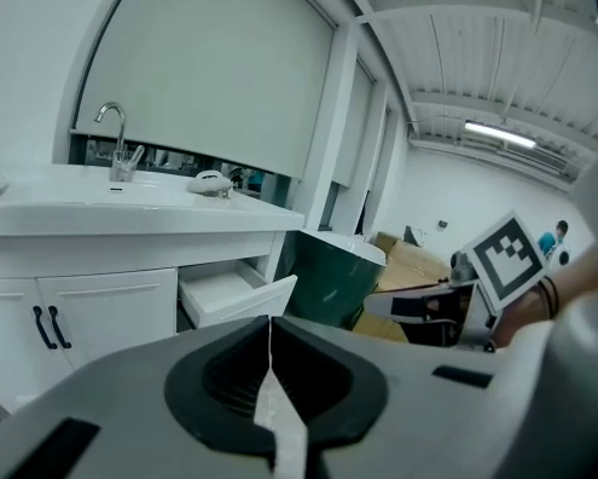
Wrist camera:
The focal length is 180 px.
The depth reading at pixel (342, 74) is 127cm.
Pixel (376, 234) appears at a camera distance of 330cm.
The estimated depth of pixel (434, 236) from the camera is 364cm.
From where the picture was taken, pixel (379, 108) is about 205cm away.
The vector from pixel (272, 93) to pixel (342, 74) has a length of 78cm.
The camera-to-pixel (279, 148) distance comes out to 127cm.
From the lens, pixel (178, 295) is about 42cm away.
